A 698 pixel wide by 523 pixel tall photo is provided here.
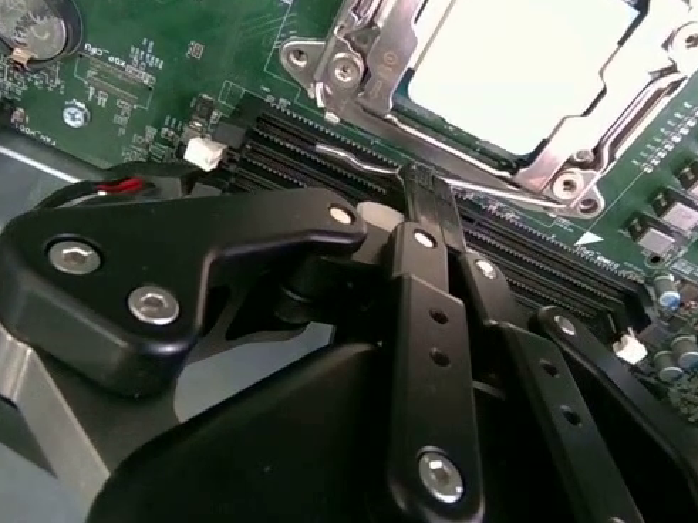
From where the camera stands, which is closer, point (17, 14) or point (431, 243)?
point (431, 243)

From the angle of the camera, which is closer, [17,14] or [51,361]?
[51,361]

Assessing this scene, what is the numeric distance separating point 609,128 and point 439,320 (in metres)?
0.084

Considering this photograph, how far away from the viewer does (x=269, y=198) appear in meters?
0.107

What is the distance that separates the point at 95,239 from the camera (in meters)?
0.079

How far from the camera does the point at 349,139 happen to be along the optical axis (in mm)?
160

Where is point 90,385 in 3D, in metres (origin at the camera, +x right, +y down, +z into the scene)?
(-0.032, 0.015, 0.072)

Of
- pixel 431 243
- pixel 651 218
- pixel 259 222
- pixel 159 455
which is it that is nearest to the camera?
pixel 159 455

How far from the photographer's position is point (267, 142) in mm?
159

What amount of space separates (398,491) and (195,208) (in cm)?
5.7

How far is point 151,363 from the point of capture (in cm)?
7.0

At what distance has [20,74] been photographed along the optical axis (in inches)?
6.28

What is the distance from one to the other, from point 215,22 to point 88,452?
11.4 cm

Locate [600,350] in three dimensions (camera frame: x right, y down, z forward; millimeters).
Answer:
(51, 18, 113)

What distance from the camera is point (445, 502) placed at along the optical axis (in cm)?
6.3

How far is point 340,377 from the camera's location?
0.271 ft

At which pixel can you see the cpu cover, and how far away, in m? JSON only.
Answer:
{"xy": [583, 137], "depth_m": 0.144}
